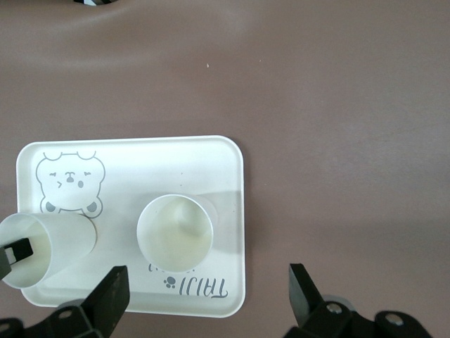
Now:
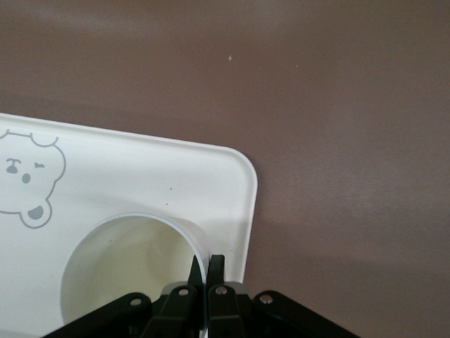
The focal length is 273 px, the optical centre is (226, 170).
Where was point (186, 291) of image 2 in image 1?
on the gripper
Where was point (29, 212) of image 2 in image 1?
[87, 207]
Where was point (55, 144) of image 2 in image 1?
[94, 156]
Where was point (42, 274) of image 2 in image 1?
[105, 248]
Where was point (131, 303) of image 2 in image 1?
on the gripper
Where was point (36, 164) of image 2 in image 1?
[85, 173]
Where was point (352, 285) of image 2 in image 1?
[330, 223]
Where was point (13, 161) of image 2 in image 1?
[69, 173]
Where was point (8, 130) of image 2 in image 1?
[61, 152]
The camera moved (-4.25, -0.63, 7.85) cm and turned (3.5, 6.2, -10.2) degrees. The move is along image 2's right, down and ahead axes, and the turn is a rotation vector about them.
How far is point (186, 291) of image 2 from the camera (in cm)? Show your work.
Match in image 1: it moves with the camera, so can't triangulate
Depth ≈ 11.6 cm
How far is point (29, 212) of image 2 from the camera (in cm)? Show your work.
Match in image 1: (87, 207)
Lens distortion: small
Without the rotation = (87, 207) rotated by (-3.5, -6.2, 10.2) degrees = (40, 197)
Shift in y = 197 - 212 = -15 px
Pixels from centre = 197 - 170 = 27 px
Depth = (focal length * move down - pixels from centre * move ahead) / shift = (273 * (-0.63) - 27 * 7.85) / (-15) = (-171.99 - 211.95) / (-15) = -383.94 / (-15) = 25.6 cm
